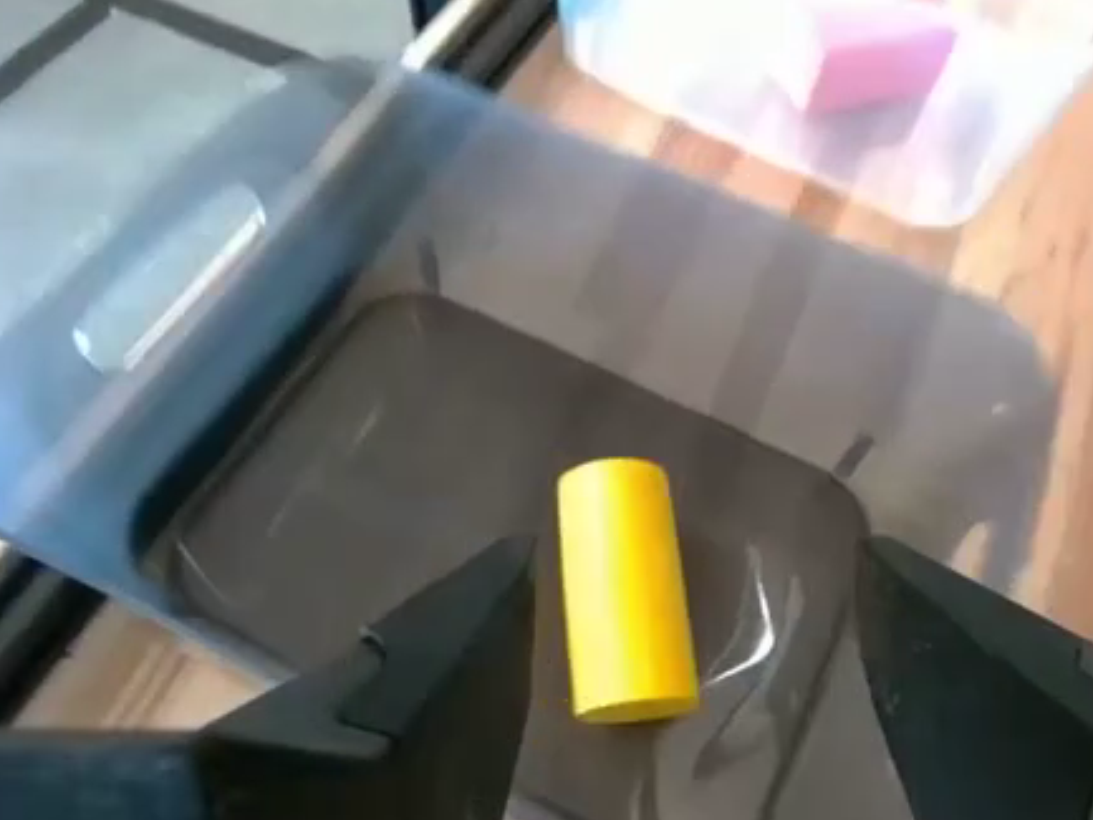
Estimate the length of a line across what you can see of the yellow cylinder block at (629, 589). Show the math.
Real size ≈ 3.1 cm
Opposite edges: (560, 596), (686, 584)
Apparent size = sqrt((686 - 560)^2 + (596 - 584)^2) = 127 px
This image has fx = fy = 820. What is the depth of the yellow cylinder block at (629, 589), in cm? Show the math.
Depth = focal length * real size / apparent size = 820 * 3.1 / 127 = 20.0 cm
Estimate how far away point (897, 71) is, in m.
0.254
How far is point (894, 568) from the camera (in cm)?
9.5
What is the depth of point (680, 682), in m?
0.190
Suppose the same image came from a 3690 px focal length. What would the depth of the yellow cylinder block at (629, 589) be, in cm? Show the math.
Depth = focal length * real size / apparent size = 3690 * 3.1 / 127 = 90.1 cm
